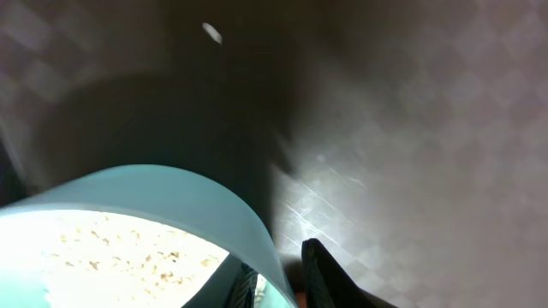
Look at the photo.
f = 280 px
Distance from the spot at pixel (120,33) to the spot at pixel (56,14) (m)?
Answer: 0.020 m
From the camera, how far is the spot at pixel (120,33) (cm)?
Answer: 9.1 cm
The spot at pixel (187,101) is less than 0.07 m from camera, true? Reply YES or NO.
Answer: NO
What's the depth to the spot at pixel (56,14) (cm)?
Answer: 8.8 cm
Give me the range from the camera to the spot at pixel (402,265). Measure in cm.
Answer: 13.6 cm
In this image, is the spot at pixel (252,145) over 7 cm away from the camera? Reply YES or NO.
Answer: YES
